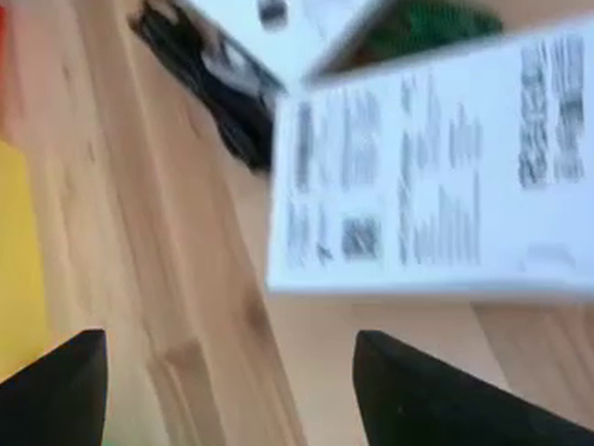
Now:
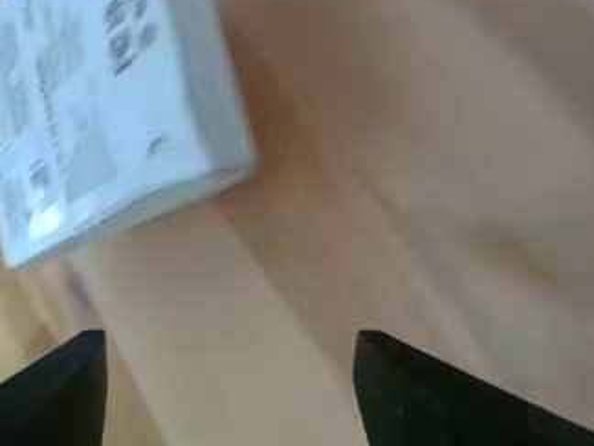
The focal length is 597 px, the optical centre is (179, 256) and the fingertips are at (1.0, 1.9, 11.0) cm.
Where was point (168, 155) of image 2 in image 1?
[562, 265]
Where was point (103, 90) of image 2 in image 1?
[493, 190]
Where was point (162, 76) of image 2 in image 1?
[584, 207]
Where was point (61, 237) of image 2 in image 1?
[368, 287]
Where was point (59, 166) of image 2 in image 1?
[401, 229]
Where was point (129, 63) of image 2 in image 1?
[545, 186]
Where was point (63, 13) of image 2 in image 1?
[458, 115]
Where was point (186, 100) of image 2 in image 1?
out of view
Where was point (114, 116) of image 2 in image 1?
[500, 214]
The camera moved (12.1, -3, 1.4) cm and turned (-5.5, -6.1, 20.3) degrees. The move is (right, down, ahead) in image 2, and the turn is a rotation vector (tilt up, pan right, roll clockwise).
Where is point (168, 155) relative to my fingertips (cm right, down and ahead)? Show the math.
In image 1: (562, 265)
Lens distortion: small
Without the rotation = (562, 265) rotated by (5.5, 6.1, -20.3) degrees = (630, 49)
Shift in x = 630 - 168 = 462 px
Pixels from centre = 630 - 179 = 451 px
Depth = (focal length * move right - pixels from centre * move ahead) / shift = (597 * 12.1 - 451 * 1.4) / 462 = (7223.7 - 631.4) / 462 = 6592.3 / 462 = 14.3 cm
Right of the camera = (x - centre x) * depth / focal length = (168 - 179) * 14.3 / 597 = -0.3 cm
Down from the camera = (y - centre y) * depth / focal length = (155 - 256) * 14.3 / 597 = -2.4 cm
From the fingertips = (right, down, depth) - fingertips = (-0.3, -2.4, 14.3) - (1.0, 1.9, 11.0) = (-1.3, -4.3, 3.3) cm
Is that point where the fingertips would close? no
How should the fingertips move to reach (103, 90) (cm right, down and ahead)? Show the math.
In image 1: (493, 190)
Lens distortion: small
Without the rotation = (493, 190) rotated by (5.5, 6.1, -20.3) degrees = (529, -1)
Shift in x = 529 - 103 = 426 px
Pixels from centre = 529 - 179 = 350 px
Depth = (focal length * move right - pixels from centre * move ahead) / shift = (597 * 12.1 - 350 * 1.4) / 426 = (7223.7 - 490) / 426 = 6733.7 / 426 = 15.8 cm
Right of the camera = (x - centre x) * depth / focal length = (103 - 179) * 15.8 / 597 = -2.0 cm
Down from the camera = (y - centre y) * depth / focal length = (90 - 256) * 15.8 / 597 = -4.4 cm
From the fingertips = (right, down, depth) - fingertips = (-2.0, -4.4, 15.8) - (1.0, 1.9, 11.0) = (-3.0, -6.3, 4.8) cm
Is that point where the fingertips would close? no
